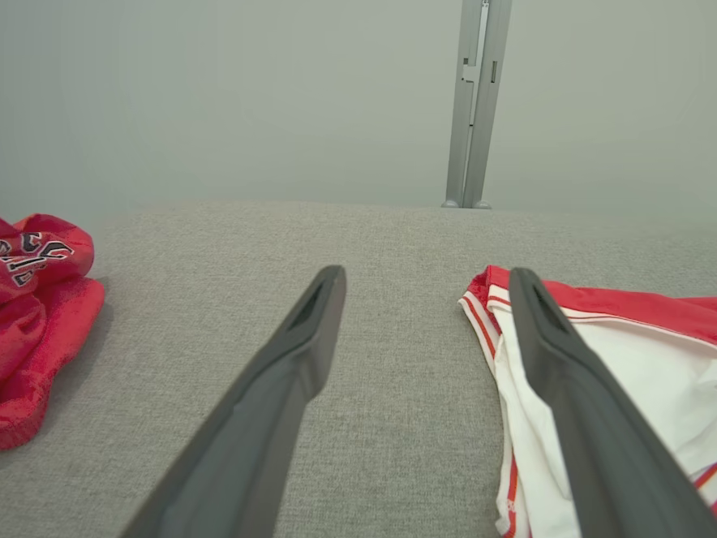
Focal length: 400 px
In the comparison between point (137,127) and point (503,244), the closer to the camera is point (503,244).
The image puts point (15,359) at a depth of 0.239 meters.
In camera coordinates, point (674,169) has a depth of 0.700 meters.
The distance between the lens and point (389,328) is 0.284 meters.
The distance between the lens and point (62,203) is 0.872 meters.
